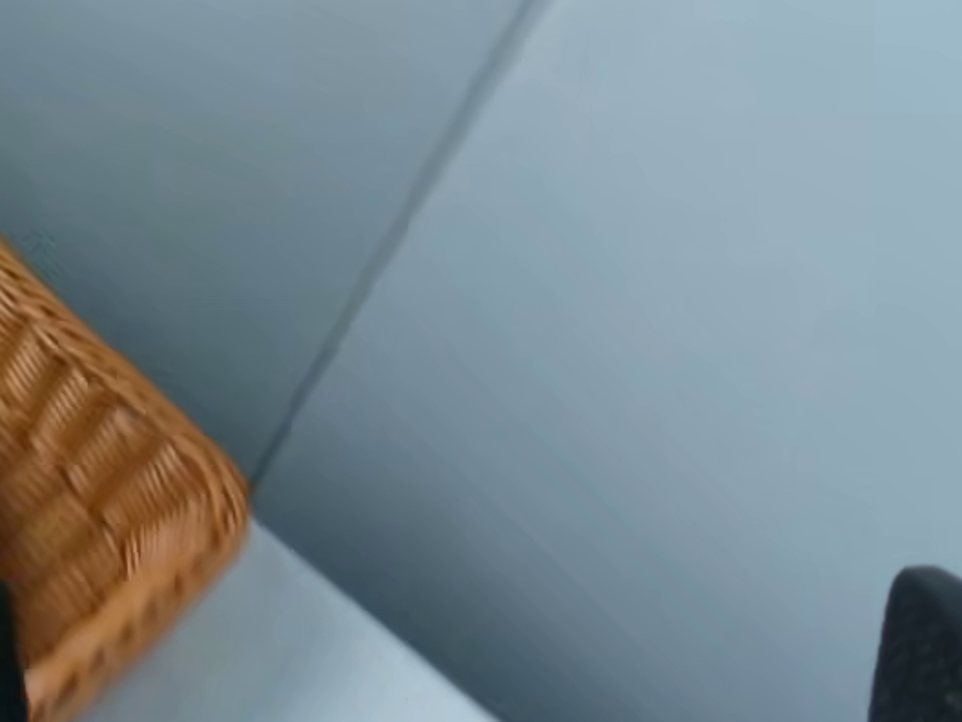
Along the tool axis, the basket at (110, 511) sits beyond the tool tip by 12.4 in.
To line up with the basket, the gripper must shift left.
